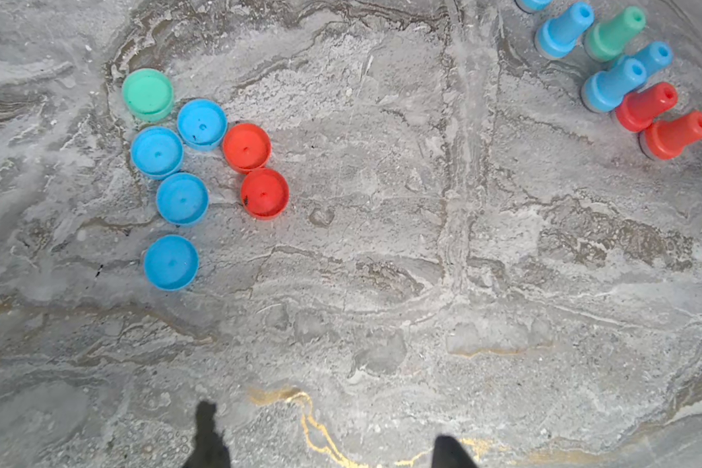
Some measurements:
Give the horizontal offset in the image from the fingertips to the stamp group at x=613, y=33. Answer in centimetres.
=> Roughly 19.5 cm to the right for the stamp group at x=613, y=33.
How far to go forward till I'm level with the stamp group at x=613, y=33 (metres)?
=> Still 0.262 m.
